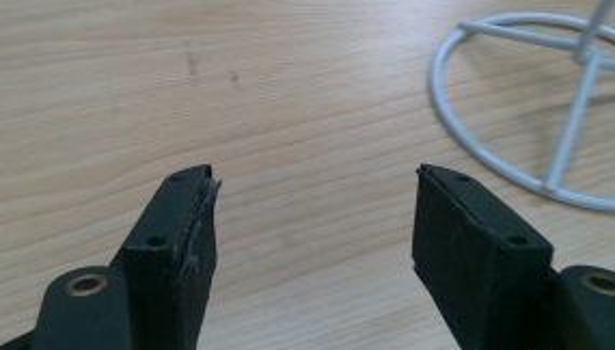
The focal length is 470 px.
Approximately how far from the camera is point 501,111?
0.24 m

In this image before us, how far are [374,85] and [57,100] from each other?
0.538 ft

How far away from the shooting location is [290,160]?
0.703 feet

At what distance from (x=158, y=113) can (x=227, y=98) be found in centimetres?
3.5

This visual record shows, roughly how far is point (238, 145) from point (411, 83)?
0.10 m

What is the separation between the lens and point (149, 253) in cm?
7.0

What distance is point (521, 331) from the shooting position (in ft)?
0.26

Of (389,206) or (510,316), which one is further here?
(389,206)

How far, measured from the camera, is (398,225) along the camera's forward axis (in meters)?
0.20

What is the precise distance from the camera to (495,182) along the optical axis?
213mm

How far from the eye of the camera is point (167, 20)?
274 millimetres

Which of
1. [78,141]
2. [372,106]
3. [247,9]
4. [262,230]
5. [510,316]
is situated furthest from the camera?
[247,9]

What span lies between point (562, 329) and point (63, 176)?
19.8 cm

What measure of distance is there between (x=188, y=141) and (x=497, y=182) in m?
0.14

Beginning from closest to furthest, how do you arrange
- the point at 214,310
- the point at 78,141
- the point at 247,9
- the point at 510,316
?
1. the point at 510,316
2. the point at 214,310
3. the point at 78,141
4. the point at 247,9

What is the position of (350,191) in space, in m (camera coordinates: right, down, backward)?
(0.018, 0.007, -0.206)

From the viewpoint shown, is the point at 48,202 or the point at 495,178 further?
the point at 495,178

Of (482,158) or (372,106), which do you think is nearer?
(482,158)

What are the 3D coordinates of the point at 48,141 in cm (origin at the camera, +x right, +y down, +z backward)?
(-12.4, -1.6, -21.3)

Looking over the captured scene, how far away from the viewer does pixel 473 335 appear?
0.270ft

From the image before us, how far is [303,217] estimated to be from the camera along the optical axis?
0.20 meters

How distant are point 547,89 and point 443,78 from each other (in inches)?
2.08

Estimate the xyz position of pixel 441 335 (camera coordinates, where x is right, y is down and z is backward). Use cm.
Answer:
(4.7, 5.7, -17.0)
